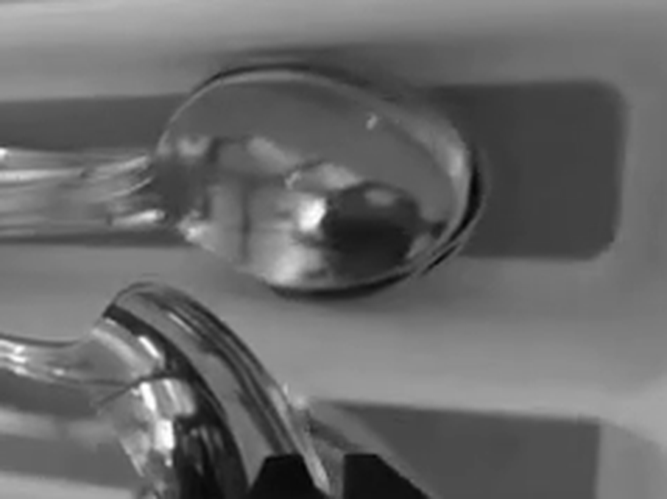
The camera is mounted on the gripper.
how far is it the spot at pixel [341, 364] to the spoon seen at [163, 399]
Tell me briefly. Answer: 2 inches or so.
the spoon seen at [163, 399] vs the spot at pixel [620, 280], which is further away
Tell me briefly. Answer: The spot at pixel [620, 280] is further.
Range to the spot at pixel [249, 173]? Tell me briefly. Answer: Roughly 7 inches from the viewpoint.
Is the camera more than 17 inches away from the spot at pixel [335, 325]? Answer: nope
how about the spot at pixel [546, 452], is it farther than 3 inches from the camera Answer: yep
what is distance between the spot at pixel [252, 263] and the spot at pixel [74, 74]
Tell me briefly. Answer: Roughly 2 inches.
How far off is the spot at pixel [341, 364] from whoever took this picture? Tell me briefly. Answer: The spot at pixel [341, 364] sits about 7 inches away.
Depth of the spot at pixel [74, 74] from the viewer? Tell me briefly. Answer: Depth: 7 inches.
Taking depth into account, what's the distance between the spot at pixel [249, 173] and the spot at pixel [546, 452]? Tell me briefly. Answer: Just about 3 inches.
